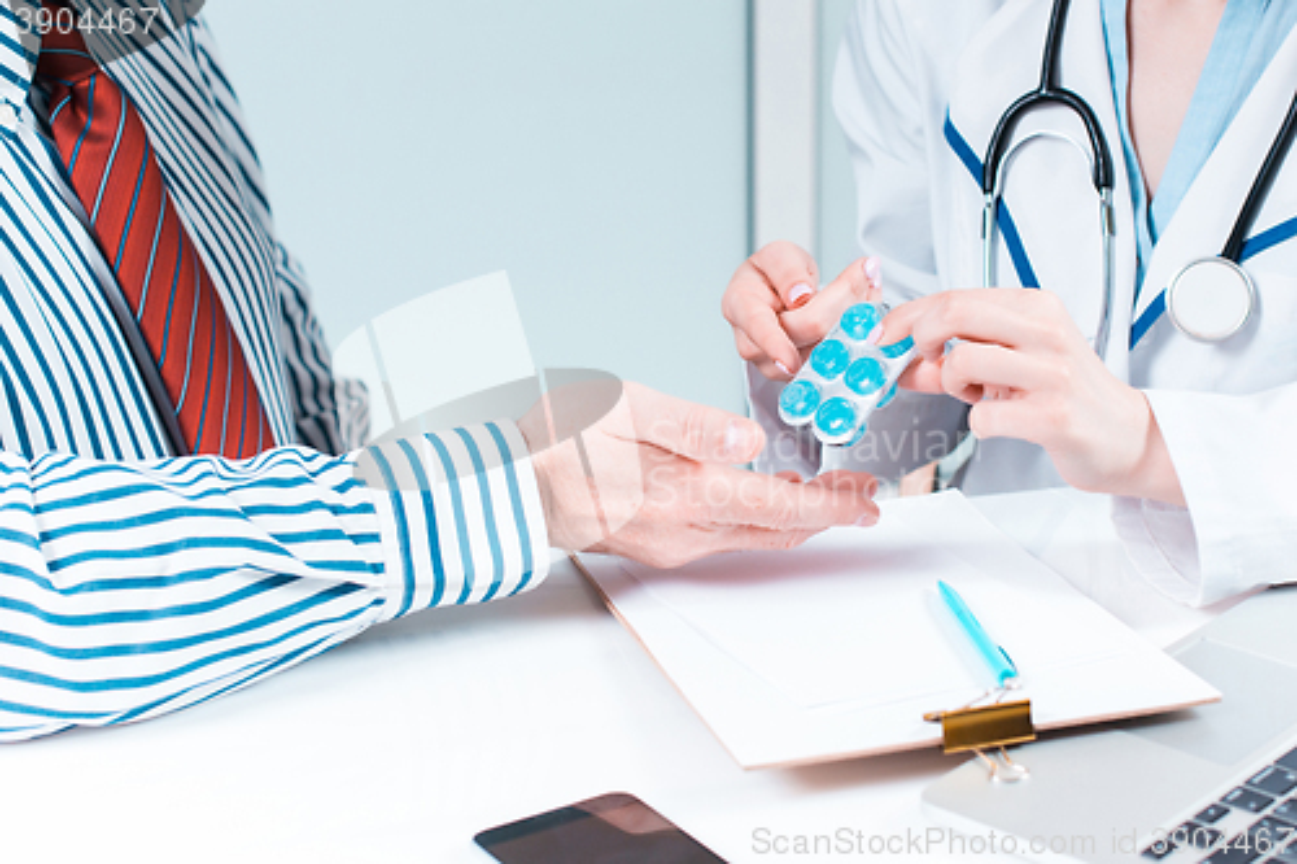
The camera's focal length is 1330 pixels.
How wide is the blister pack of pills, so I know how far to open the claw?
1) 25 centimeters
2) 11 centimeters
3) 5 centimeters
3)

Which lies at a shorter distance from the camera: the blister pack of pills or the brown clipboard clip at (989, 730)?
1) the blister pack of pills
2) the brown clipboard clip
2)

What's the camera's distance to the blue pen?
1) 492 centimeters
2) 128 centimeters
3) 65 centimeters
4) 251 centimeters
3)

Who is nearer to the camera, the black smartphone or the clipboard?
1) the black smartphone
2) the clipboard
1)

